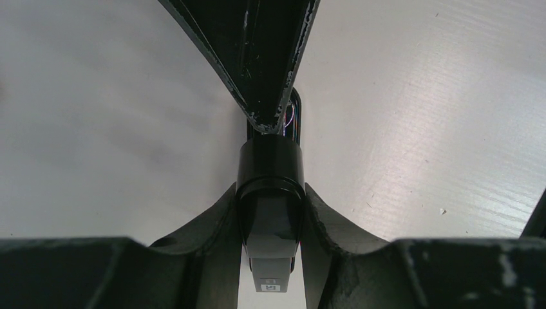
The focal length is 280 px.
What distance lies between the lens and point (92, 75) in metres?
0.212

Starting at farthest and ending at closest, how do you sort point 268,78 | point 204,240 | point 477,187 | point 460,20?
1. point 477,187
2. point 460,20
3. point 268,78
4. point 204,240

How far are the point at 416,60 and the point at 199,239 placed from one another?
0.208 meters

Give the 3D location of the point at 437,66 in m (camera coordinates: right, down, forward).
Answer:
(0.123, -0.069, 0.209)

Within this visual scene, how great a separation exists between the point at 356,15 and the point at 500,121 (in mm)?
141

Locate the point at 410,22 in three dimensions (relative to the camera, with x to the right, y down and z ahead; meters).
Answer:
(0.100, -0.100, 0.204)

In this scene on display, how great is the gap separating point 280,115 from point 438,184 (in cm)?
16.4

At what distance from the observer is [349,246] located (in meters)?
0.066

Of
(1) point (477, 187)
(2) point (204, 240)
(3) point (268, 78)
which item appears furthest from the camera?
(1) point (477, 187)

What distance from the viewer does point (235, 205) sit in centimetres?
11.4

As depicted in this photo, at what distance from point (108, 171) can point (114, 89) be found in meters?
0.066

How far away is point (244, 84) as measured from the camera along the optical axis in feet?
0.410

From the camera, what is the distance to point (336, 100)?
0.703 ft

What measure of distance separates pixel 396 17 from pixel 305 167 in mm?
130

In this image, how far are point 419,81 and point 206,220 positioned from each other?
0.195m

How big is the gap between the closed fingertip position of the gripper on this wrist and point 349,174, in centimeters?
9.7

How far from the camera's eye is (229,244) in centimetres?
9.6

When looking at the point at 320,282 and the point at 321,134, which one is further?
the point at 321,134

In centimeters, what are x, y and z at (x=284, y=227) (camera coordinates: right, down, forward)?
(0.4, 2.9, 11.3)

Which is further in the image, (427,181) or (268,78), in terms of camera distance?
(427,181)

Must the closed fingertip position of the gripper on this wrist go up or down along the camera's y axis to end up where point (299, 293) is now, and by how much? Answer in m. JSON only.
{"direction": "down", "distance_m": 0.102}

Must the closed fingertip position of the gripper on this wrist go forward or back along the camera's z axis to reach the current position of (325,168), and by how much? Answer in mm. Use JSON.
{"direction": "forward", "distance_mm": 74}

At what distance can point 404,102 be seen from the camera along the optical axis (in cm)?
21.4

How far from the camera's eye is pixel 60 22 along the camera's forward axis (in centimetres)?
20.6

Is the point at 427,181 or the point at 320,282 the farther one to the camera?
the point at 427,181

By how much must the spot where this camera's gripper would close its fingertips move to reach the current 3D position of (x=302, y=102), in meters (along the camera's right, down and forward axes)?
(0.023, -0.059, 0.065)

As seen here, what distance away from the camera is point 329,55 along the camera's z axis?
0.685ft
